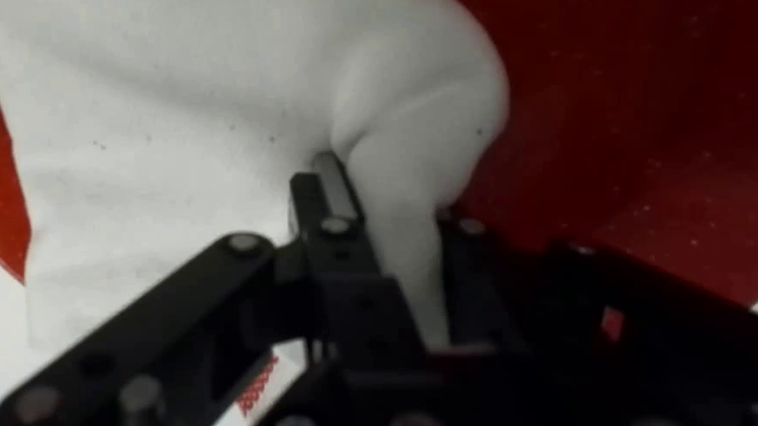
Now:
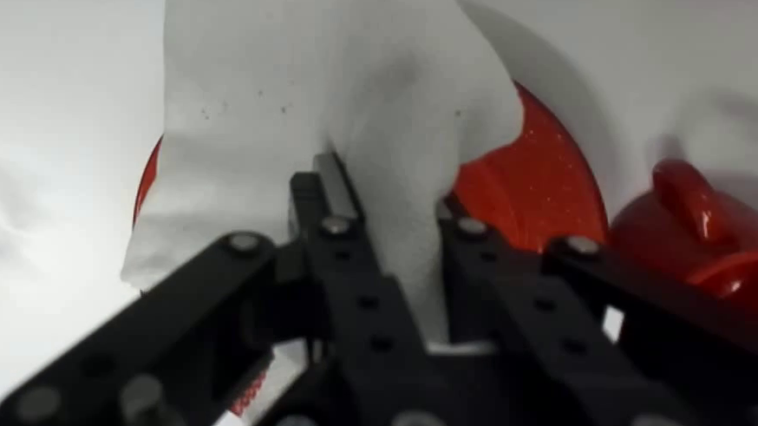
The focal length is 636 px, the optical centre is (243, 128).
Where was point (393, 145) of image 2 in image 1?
moved
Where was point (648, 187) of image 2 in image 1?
out of view
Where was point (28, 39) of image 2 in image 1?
out of view
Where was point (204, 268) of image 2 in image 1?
on the gripper
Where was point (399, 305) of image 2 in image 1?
on the gripper
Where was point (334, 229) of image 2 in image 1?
on the gripper
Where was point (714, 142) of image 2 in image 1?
out of view
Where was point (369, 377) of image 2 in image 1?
on the gripper
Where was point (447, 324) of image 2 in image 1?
on the gripper
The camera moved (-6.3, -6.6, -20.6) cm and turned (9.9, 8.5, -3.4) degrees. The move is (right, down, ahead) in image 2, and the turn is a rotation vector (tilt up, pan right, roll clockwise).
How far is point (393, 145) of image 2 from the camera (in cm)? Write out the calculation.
Same point in image 1: it moved, so can't triangulate
Depth: about 14.3 cm
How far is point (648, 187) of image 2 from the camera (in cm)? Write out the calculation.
Same point in image 1: out of view, so can't triangulate
Depth: about 35.4 cm
